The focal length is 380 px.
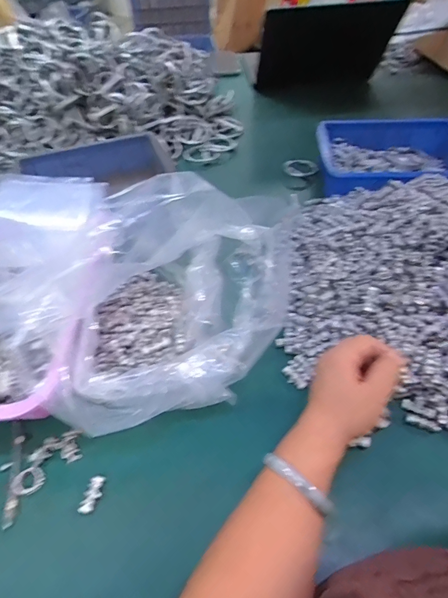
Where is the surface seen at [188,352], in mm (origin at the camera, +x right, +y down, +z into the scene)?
(-37, 56, 403)

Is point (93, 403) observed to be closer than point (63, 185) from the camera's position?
Yes

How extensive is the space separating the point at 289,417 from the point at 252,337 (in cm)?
9.5

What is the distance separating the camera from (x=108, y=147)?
2.148 ft

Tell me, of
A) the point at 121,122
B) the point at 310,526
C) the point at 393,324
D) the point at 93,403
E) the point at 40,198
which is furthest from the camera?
the point at 121,122

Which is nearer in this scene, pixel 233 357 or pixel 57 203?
pixel 233 357

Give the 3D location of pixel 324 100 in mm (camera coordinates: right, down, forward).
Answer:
(292, -579, 1100)

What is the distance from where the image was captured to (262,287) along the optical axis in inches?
19.39

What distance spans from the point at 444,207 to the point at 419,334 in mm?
186

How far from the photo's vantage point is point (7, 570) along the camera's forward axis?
330 millimetres

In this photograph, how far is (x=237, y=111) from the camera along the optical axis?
0.853 metres

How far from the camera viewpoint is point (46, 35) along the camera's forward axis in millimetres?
717

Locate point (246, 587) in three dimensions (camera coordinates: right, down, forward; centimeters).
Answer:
(1.6, 20.6, 27.8)

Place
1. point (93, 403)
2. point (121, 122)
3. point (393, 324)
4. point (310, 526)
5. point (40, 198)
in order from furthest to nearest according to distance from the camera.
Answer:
1. point (121, 122)
2. point (40, 198)
3. point (393, 324)
4. point (93, 403)
5. point (310, 526)

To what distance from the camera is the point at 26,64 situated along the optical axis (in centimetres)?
70.6

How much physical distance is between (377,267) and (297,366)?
5.93 inches

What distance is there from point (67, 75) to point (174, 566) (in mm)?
790

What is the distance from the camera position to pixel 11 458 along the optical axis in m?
0.391

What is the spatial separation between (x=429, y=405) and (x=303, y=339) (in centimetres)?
14.9

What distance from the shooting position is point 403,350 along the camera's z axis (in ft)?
1.372

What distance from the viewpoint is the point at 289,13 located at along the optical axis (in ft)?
3.359

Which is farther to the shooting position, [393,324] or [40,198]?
[40,198]

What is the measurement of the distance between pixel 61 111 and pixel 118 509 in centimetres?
68.8
